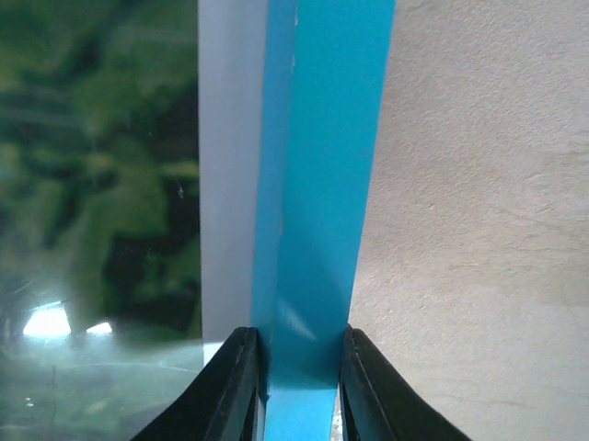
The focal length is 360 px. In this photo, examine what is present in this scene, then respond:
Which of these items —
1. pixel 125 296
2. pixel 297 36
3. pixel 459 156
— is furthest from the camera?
pixel 459 156

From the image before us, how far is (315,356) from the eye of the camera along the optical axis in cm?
8.2

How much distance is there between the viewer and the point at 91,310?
0.09 meters

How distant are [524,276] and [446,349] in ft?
0.15

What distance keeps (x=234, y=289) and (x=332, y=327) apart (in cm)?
3.1

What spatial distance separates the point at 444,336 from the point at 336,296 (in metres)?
0.09

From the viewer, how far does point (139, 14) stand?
71mm

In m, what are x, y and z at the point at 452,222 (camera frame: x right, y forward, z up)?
(0.055, 0.127, 0.000)

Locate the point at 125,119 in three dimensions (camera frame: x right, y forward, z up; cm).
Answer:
(-3.6, 7.6, 2.2)

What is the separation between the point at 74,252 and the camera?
0.08 metres

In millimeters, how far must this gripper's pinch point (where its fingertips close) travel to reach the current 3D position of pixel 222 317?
23

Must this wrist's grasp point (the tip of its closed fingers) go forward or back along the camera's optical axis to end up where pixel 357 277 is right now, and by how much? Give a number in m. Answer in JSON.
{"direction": "forward", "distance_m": 0.024}

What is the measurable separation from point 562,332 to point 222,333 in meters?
0.17

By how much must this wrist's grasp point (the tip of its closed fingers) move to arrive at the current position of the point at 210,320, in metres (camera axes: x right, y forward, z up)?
(-0.025, 0.003, 0.007)

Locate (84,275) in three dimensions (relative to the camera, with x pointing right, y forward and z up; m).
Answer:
(-0.049, 0.083, -0.012)

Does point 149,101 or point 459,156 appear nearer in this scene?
point 149,101

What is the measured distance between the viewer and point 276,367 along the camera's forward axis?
7.1 cm

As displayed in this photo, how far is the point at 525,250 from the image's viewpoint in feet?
0.47

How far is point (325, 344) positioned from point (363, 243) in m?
0.04

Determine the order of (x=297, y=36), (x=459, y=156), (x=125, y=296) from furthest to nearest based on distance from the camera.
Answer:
(x=459, y=156) → (x=125, y=296) → (x=297, y=36)

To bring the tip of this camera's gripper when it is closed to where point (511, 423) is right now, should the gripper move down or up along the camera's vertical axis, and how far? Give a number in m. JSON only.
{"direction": "down", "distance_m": 0.071}

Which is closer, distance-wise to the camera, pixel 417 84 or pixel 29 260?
pixel 29 260

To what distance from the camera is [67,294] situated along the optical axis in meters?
0.08

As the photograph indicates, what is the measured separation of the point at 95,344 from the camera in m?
0.09

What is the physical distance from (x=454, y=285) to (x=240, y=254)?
8.7 centimetres

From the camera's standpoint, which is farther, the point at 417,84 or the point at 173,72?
the point at 417,84

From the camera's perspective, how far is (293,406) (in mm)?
83
